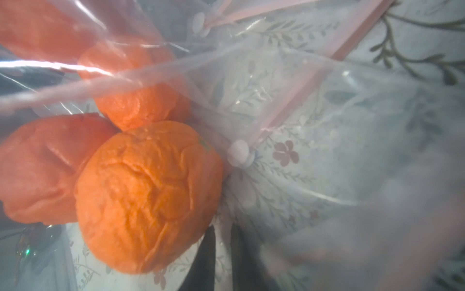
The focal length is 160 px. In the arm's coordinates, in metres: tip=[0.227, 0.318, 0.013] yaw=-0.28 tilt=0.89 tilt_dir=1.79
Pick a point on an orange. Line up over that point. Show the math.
Orange: pixel (147, 190)
Spot straight below the gripper: (226, 236)
Offset right in the picture ≈ -0.009 m
Offset up in the picture ≈ 0.023 m
Picture right, in the arm's axes = (cos(yaw), sin(yaw)) = (cos(-0.28), sin(-0.28)) = (0.961, -0.276)
Picture up, in the arm's axes = (-sin(yaw), cos(yaw)) = (0.276, 0.961)
Move = offset right × picture right + offset up × picture up = -0.009 × (0.961, -0.276) + 0.023 × (0.276, 0.961) = (-0.002, 0.025) m
Goal = tip + move = (0.227, 0.318) + (-0.002, 0.025) = (0.225, 0.343) m
Distance to move = √((-0.002)² + 0.025²) = 0.025 m
Already lined up (within 0.02 m)? 0.025 ≥ 0.02, so no
